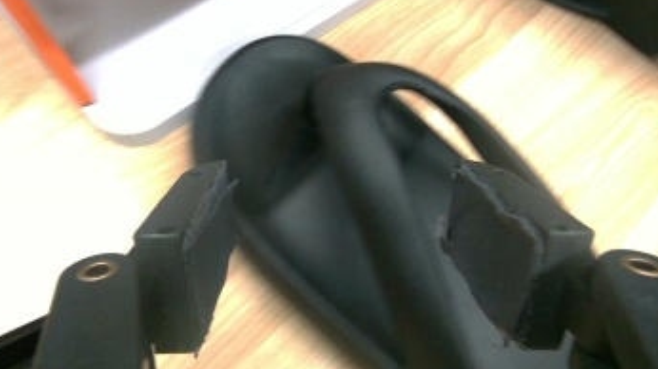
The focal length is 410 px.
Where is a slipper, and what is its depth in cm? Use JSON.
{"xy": [343, 166], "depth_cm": 15.5}
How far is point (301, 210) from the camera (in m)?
0.191
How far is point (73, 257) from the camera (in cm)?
18.8
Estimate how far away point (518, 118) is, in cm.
25.3
